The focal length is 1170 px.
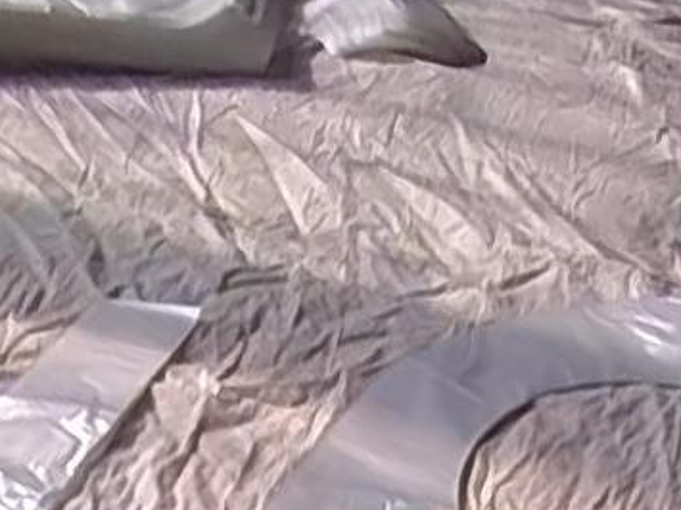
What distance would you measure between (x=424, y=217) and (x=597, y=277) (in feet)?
0.395

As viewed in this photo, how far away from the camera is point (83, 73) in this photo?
0.919m

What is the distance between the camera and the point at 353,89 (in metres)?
0.900

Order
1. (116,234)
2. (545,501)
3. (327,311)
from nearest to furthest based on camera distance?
(545,501) < (327,311) < (116,234)

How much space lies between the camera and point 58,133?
0.843m

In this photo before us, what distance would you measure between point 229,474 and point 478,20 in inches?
23.63

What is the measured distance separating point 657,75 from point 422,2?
0.201 meters

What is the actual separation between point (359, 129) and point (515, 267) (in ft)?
0.668

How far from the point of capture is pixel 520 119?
0.852 m

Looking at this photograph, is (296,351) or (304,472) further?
(296,351)

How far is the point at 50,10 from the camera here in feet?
2.976

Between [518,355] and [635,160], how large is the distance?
10.12 inches

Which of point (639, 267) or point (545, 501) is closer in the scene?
point (545, 501)

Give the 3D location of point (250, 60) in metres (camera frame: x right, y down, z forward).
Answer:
(-0.068, -0.149, 0.914)

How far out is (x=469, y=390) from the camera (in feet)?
1.952

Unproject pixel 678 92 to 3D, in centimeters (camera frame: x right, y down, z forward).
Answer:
(26.6, -12.8, 90.4)

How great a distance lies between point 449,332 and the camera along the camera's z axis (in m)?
0.634

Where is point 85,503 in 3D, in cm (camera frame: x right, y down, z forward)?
(-11.3, 11.1, 52.9)

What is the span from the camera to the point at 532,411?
0.575 metres

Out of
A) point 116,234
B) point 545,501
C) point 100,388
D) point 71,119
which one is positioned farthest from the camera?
point 71,119

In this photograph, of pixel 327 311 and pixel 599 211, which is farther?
pixel 599 211

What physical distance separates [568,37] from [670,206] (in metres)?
0.282

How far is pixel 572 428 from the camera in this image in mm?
570
